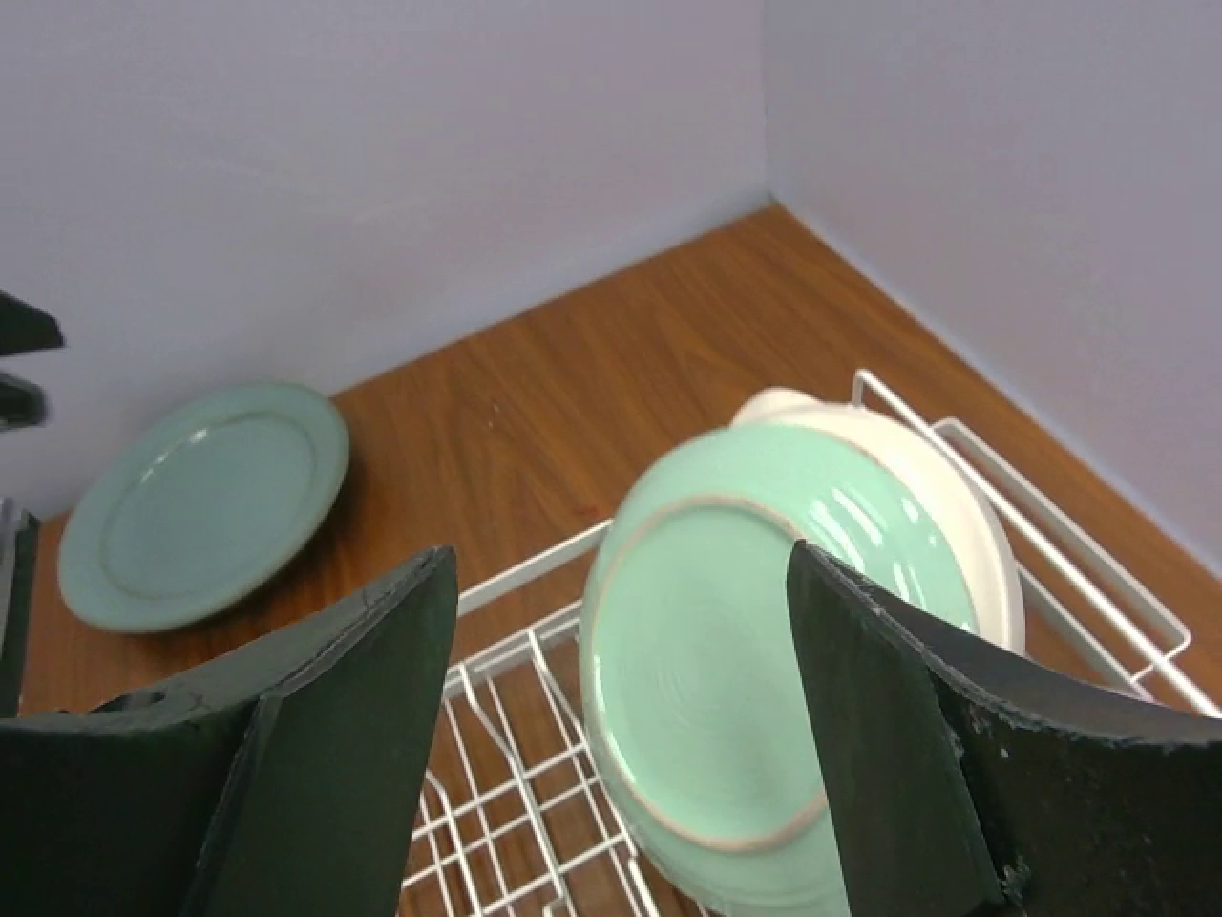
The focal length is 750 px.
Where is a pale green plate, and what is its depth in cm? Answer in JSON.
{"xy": [701, 746], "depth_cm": 29.3}
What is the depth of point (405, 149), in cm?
57.2
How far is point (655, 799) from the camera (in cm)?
30.3
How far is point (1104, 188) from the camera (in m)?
0.387
